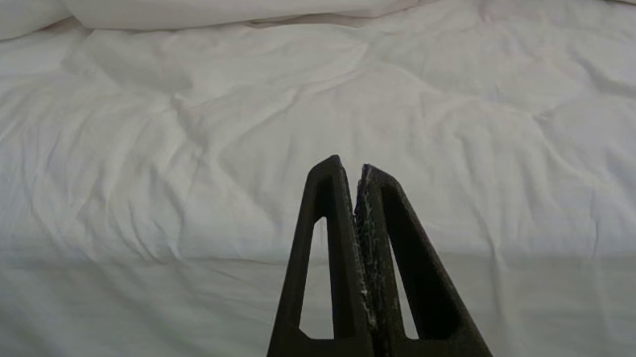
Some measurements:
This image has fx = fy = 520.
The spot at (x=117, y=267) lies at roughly 38 centimeters from the camera.
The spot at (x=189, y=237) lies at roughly 38 centimeters from the camera.
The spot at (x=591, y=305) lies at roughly 39 centimeters from the camera.
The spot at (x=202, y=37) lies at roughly 54 centimeters from the camera.
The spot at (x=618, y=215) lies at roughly 38 centimeters from the camera.
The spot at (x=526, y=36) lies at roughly 55 centimeters from the camera.
